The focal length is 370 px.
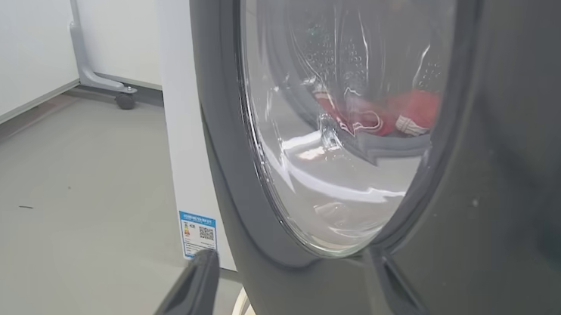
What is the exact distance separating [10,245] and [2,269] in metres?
0.051

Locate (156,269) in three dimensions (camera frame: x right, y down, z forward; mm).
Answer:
(-205, 185, 599)

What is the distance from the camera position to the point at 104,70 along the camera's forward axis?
1.016 m

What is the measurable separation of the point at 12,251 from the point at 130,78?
0.559 meters

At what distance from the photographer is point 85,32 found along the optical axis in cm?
97.1

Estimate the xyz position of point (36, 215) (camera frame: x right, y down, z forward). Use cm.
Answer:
(-43.4, 10.3, 65.1)

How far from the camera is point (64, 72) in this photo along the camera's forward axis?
0.982m

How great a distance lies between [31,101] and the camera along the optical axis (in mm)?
909

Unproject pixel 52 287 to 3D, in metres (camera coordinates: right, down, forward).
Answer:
(-0.347, 0.196, 0.539)

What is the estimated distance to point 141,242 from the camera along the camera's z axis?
0.638m

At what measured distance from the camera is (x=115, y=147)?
85.2cm

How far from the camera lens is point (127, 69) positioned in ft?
3.276

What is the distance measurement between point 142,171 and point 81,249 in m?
0.229

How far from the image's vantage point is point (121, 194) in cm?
72.9

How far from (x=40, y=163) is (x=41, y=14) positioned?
0.353 meters

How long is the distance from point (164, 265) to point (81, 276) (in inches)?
5.00

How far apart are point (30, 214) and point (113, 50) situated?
19.37 inches

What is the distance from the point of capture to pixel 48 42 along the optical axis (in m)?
0.916
